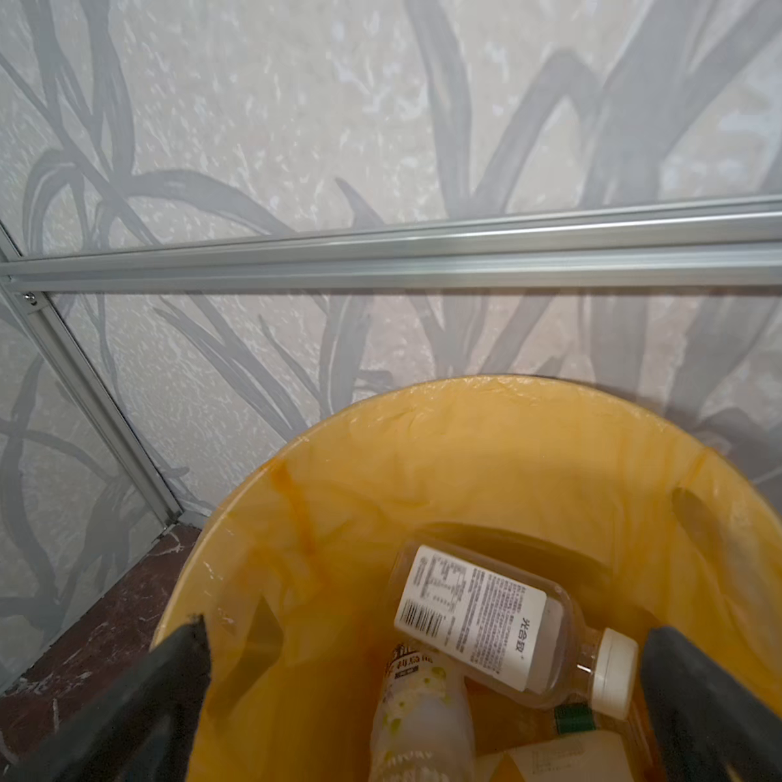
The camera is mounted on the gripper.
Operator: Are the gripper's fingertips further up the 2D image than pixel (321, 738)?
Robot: yes
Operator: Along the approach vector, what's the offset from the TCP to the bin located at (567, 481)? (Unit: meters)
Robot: around 0.176 meters
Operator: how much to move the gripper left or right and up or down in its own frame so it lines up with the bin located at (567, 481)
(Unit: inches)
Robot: right 4.0 inches, down 3.7 inches
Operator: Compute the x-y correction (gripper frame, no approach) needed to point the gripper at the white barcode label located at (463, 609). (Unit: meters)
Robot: right 0.024 meters, down 0.100 meters
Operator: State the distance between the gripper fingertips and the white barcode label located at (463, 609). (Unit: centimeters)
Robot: around 13.5 centimeters
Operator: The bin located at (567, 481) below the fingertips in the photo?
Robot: no
